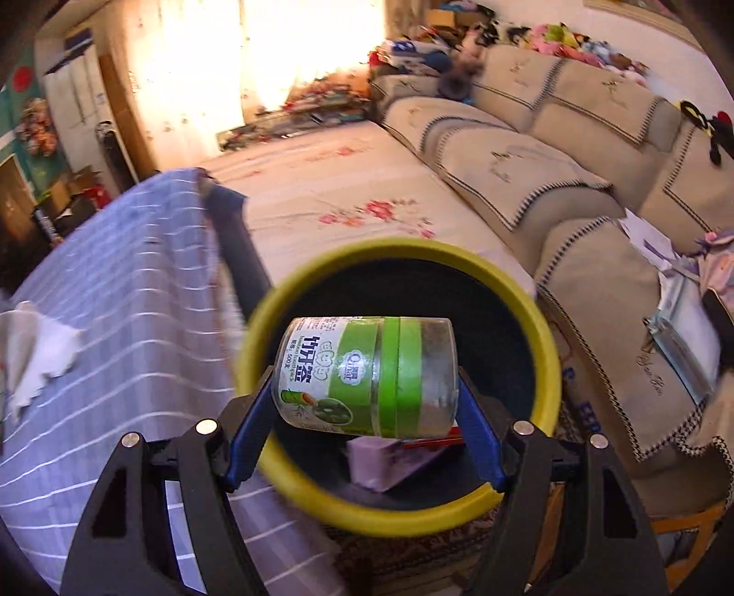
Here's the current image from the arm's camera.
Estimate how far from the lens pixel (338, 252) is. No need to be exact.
24 cm
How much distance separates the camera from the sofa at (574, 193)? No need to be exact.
66 cm
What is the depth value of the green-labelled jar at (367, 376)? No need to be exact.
10 cm
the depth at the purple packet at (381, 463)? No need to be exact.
21 cm
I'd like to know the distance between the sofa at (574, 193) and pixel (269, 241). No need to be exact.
109 cm
